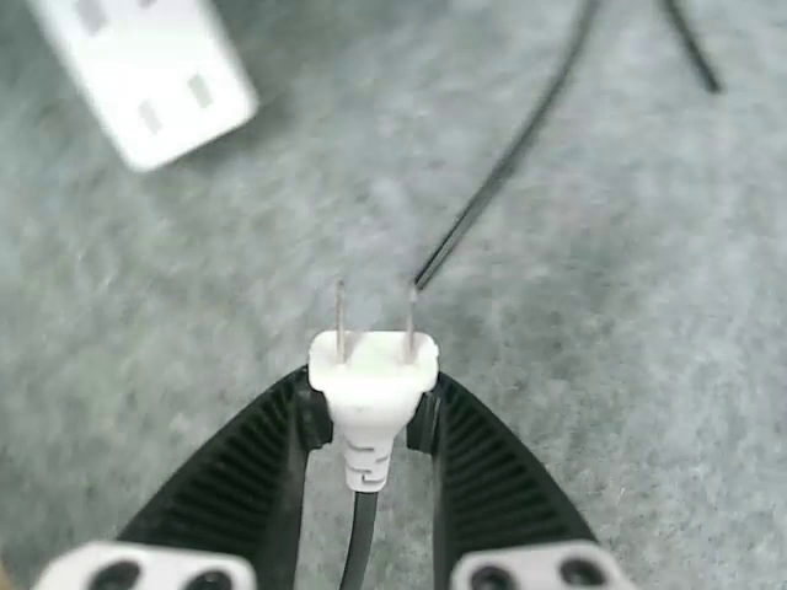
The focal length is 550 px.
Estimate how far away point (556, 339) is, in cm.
18.3
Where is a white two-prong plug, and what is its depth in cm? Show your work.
Pixel: (373, 375)
Opposite edges: (308, 356), (416, 405)
Apparent size = sqrt((416 - 308)**2 + (405 - 356)**2) = 119 px
Actual size ~ 2.4 cm
Distance from the camera = focal length * actual size / apparent size = 550 * 2.4 / 119 = 11.1 cm
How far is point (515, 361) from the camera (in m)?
0.18
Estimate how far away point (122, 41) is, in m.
0.12
